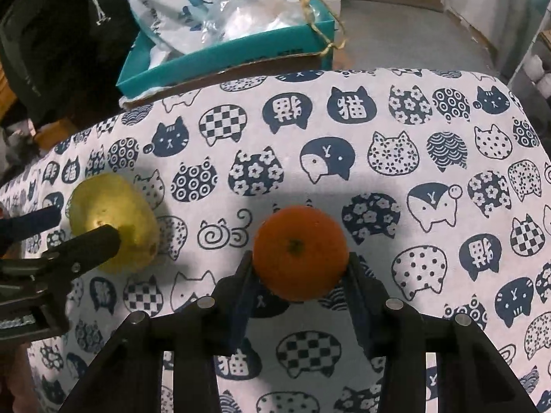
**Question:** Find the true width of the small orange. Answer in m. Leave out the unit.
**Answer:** 0.041

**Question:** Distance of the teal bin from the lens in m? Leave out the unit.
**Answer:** 0.263

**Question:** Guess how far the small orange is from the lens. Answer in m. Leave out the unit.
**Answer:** 0.091

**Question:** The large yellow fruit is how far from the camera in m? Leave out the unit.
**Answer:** 0.114

